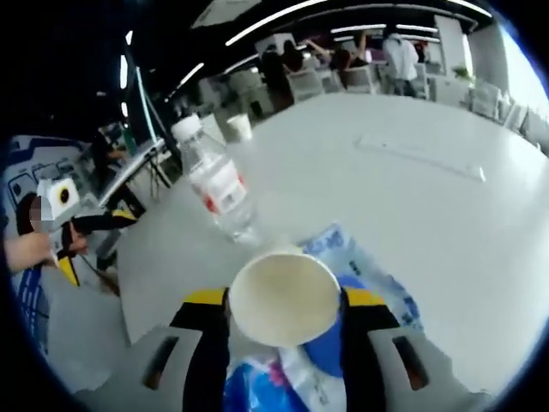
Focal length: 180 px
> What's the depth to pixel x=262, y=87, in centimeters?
Approximately 348.7 cm.
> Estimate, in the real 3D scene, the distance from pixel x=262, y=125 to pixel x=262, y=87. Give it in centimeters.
Best guess: 375.2 cm.
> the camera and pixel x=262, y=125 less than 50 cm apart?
nope
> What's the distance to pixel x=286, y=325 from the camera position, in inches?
Pixel x=286, y=325 sits about 3.6 in away.
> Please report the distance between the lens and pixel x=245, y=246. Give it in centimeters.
Approximately 24.7 cm.
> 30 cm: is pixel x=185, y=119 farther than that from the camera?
nope
